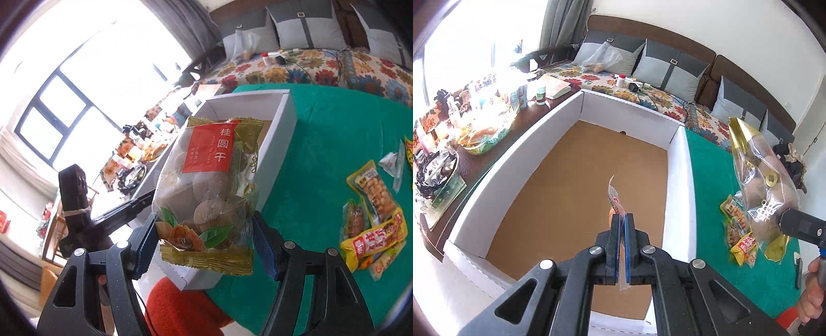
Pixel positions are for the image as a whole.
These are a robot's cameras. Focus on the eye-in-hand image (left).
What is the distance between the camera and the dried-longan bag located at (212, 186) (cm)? 9.2 cm.
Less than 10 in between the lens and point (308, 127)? No.
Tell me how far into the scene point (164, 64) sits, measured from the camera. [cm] 262.6 cm.
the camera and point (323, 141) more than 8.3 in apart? Yes.
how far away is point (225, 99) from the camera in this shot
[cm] 48.2 cm.
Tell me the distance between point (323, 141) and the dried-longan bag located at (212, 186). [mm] 370 mm.
